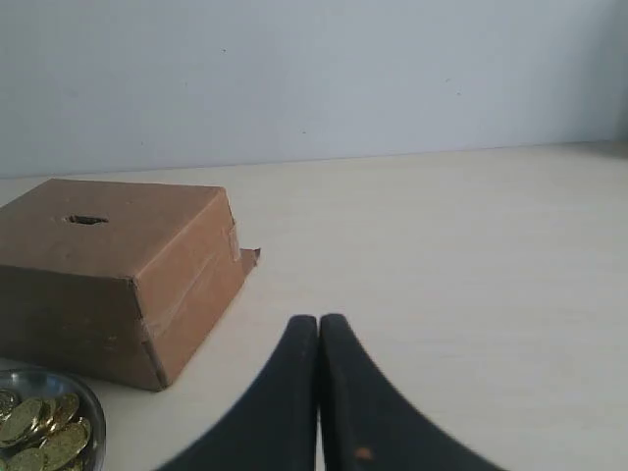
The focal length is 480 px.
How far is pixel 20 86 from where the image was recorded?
2.314 feet

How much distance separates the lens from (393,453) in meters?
0.063

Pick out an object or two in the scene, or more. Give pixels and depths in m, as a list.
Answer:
- box [118,284]: 0.311 m
- plate [86,401]: 0.338 m

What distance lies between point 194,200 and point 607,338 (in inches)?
12.92

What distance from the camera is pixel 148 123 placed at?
0.714 meters

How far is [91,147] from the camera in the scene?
0.748 m

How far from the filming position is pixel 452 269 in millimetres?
444

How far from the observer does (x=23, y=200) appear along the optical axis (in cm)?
43.5

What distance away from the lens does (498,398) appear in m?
0.322

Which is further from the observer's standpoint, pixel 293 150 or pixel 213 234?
pixel 293 150

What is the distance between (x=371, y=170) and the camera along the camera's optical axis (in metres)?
0.649

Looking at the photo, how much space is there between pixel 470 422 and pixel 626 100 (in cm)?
50.7

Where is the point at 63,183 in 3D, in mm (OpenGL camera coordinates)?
(-234, 32, -459)

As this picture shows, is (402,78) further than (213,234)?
Yes

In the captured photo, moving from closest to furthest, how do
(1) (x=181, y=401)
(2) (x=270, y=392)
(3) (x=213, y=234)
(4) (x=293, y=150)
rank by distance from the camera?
(2) (x=270, y=392), (1) (x=181, y=401), (3) (x=213, y=234), (4) (x=293, y=150)

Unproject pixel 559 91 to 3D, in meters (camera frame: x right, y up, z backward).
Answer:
(0.313, 0.159, -0.618)

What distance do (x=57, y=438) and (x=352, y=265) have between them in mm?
273

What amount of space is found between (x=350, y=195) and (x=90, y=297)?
0.341m
